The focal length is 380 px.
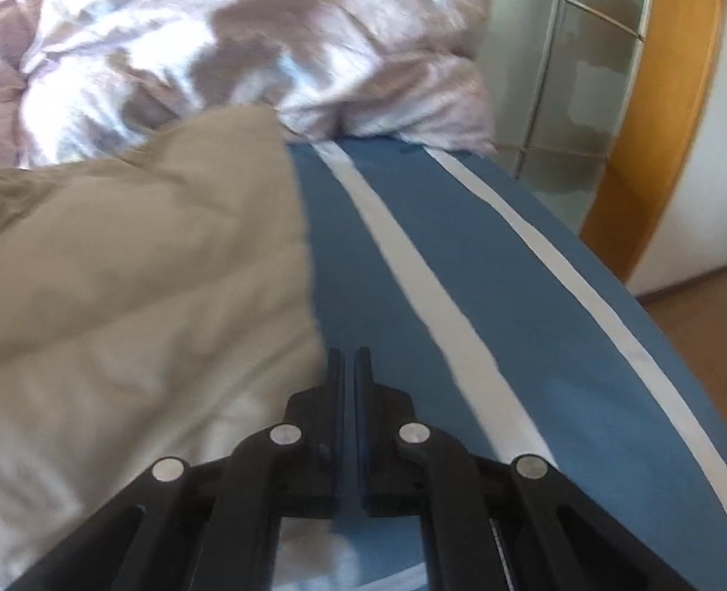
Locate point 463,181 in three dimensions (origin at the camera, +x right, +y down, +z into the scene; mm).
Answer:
(107, -119, 377)

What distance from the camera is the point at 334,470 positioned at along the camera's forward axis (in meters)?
0.074

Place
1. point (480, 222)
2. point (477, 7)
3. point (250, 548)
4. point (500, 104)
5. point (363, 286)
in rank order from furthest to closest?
point (500, 104), point (477, 7), point (480, 222), point (363, 286), point (250, 548)

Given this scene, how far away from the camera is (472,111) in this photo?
413 mm

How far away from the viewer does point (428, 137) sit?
0.422m

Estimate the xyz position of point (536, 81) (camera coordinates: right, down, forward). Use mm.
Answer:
(508, -604, 877)

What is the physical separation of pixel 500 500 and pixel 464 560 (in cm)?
2.4

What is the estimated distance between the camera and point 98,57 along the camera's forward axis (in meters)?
0.262

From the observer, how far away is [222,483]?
0.062 metres

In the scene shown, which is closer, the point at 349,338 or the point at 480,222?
the point at 349,338

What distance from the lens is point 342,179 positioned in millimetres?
346

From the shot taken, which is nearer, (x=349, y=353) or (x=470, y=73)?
(x=349, y=353)

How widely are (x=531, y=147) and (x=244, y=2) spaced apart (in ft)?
3.295

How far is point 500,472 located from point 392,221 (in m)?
0.248

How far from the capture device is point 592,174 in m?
1.156

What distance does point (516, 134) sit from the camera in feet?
3.253

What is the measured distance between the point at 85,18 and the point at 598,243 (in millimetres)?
1554

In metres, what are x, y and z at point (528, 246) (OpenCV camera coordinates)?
(0.141, -0.040, 0.300)

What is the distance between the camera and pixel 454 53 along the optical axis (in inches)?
15.77

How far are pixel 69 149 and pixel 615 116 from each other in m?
1.496

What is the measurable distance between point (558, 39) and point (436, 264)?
3.327 ft

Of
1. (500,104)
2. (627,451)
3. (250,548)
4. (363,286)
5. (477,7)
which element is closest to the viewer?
(250,548)
